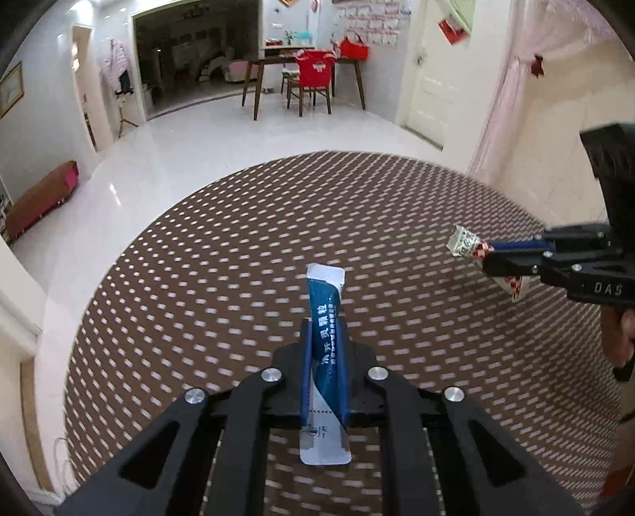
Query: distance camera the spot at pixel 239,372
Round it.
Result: 13 cm
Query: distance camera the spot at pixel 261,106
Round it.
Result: 284 cm
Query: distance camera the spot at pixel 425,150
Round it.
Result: 213 cm
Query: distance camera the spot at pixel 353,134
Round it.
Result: 220 cm
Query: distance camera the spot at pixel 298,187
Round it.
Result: 24 cm
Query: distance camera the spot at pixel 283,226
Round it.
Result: 20 cm
